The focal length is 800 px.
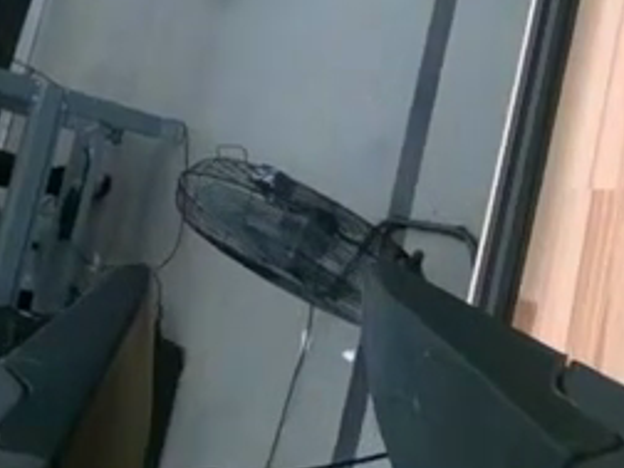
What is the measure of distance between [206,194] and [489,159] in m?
0.621

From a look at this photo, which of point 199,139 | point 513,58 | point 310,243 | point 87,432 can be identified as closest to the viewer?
point 87,432

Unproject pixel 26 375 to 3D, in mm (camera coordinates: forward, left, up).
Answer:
(72, 26, -13)

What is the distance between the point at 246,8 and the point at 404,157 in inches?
42.02

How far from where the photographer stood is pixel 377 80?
6.947 feet

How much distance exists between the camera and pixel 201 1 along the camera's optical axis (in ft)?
9.934

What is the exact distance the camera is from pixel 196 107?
286.9 cm

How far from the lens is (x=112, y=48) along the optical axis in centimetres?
365.5

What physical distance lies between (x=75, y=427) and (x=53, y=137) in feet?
8.975

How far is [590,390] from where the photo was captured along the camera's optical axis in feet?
0.244

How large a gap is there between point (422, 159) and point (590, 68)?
1384mm

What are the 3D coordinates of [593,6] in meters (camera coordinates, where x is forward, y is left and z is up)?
(0.566, -0.188, 0.156)

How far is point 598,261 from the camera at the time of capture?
0.526m

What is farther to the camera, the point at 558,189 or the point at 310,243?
the point at 310,243

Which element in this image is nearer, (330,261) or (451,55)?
(330,261)

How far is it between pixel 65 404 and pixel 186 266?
2.637 meters

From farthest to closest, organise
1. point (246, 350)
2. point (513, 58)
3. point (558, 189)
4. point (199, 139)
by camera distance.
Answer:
1. point (199, 139)
2. point (246, 350)
3. point (513, 58)
4. point (558, 189)

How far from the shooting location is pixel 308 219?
1554 mm

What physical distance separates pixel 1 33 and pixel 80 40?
81.6 centimetres

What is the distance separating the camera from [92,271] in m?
3.137

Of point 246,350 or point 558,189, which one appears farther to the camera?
point 246,350

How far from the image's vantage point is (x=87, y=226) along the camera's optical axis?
3.142 metres

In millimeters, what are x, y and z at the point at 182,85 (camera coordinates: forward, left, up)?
(3002, 499, 567)
